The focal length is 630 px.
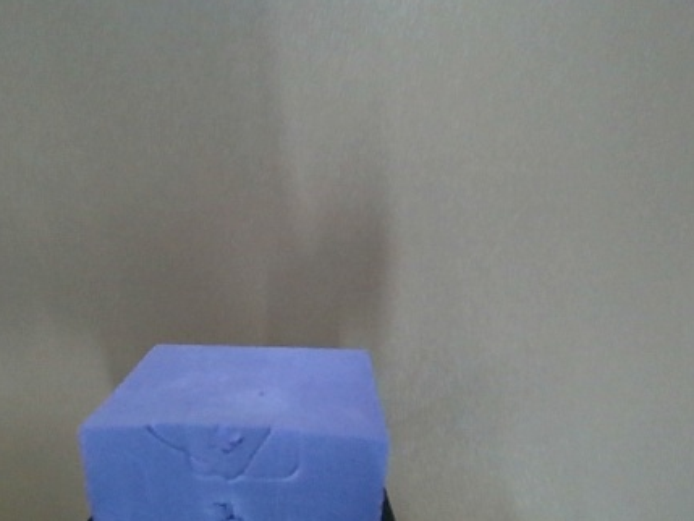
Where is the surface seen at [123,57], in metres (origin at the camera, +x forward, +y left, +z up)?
(0.186, 0.067, 0.061)

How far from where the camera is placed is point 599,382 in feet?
0.691

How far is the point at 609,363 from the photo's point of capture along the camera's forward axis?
0.210 meters

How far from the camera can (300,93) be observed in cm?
19.2

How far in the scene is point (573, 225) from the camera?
0.668 feet

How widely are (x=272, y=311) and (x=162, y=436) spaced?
0.088 meters

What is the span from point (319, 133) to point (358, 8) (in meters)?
0.038

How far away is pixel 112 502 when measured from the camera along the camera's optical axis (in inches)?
4.55

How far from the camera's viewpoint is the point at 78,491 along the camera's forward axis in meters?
0.200

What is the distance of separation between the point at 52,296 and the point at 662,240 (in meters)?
0.194

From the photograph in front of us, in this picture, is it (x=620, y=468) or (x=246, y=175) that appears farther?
(x=620, y=468)

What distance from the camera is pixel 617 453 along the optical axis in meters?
0.214

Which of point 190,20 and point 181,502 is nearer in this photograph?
point 181,502

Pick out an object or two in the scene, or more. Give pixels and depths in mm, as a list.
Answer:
- upright purple cube [236, 513]: 117 mm

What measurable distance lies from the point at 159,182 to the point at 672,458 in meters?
0.191

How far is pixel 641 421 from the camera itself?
0.213 meters

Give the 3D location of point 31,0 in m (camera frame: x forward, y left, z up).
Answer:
(0.182, 0.094, 0.077)

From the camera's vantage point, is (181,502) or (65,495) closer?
(181,502)
